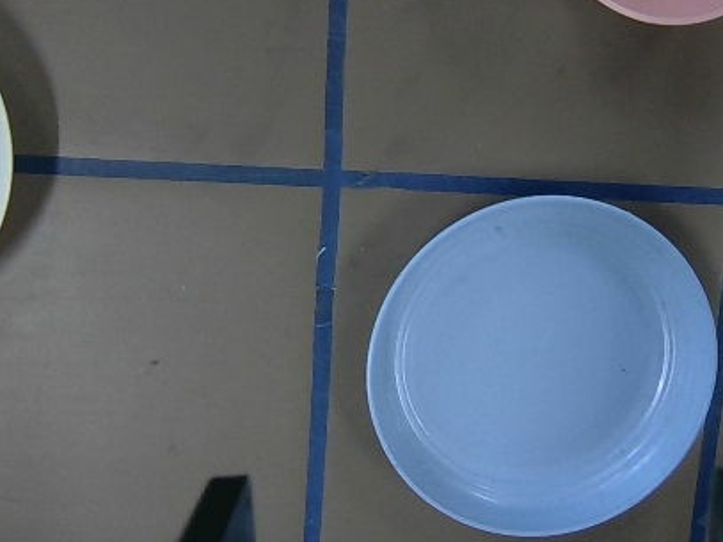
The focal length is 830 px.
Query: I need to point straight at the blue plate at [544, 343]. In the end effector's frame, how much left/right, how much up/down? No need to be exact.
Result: 6 centimetres to the right, 6 centimetres down
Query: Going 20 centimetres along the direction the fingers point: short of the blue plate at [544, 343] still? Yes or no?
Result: yes
